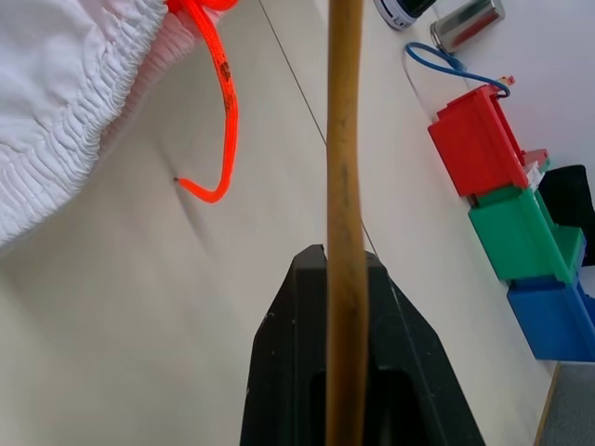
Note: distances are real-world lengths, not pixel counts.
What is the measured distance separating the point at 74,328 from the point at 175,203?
0.268 feet

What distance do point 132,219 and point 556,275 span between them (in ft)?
1.689

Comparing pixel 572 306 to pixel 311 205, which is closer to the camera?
pixel 311 205

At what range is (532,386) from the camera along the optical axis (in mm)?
532

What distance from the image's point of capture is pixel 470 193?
1.670ft

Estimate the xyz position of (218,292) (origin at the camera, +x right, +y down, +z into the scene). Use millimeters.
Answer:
(-46, 42, 225)

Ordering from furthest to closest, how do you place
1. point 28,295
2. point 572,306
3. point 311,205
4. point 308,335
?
point 572,306, point 311,205, point 28,295, point 308,335

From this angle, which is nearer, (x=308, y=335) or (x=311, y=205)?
(x=308, y=335)

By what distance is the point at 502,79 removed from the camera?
0.510 metres

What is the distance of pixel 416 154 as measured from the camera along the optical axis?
466mm

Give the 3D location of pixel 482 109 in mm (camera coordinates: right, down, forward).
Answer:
(227, -138, 438)

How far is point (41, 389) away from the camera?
158 millimetres

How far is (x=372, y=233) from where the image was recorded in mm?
355

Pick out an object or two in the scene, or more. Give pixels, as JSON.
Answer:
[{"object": "orange hook", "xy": [231, 113]}]

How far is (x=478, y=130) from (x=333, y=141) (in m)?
0.468

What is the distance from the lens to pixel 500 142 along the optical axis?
440 millimetres

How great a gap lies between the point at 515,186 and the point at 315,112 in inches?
11.64

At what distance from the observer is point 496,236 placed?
1.654ft
